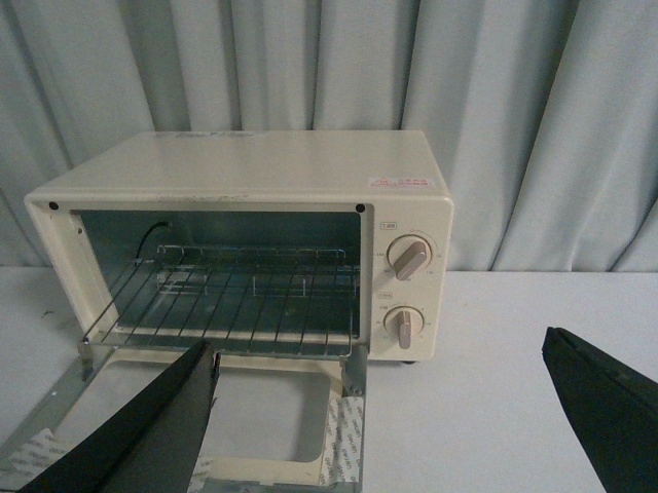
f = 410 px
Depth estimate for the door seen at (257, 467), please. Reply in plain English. From where the picture was taken, the door seen at (257, 467) is about 34.6 cm away.
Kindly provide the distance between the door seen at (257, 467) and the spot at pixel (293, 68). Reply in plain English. The vector from the door seen at (257, 467) to the spot at pixel (293, 68) has a length of 40.1 cm.
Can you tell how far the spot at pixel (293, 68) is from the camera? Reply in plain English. Looking through the camera, the spot at pixel (293, 68) is about 44.9 cm away.
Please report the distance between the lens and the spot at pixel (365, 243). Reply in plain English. The camera sees the spot at pixel (365, 243) at a depth of 34.1 cm.
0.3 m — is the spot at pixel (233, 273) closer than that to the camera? no
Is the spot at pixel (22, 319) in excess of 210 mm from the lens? yes
